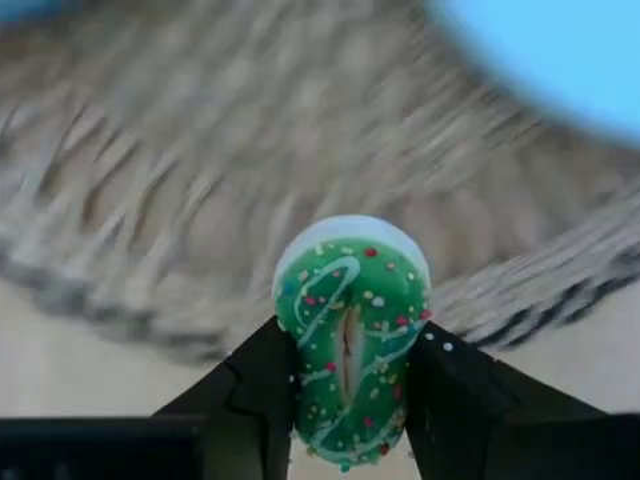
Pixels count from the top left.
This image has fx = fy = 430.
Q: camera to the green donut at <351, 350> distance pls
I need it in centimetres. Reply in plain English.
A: Relative to the camera, the green donut at <351, 350> sits at a depth of 8.6 centimetres.
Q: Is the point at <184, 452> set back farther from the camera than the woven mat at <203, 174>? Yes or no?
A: No.
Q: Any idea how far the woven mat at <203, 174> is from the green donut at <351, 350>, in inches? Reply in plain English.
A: The Euclidean distance from the woven mat at <203, 174> to the green donut at <351, 350> measures 3.3 inches.
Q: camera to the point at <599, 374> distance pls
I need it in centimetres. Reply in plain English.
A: The point at <599, 374> appears at a camera distance of 15.6 centimetres.
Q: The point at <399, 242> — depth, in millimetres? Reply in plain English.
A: In camera coordinates, the point at <399, 242> has a depth of 89 millimetres.
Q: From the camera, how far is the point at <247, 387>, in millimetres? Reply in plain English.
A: The point at <247, 387> sits 65 millimetres from the camera.
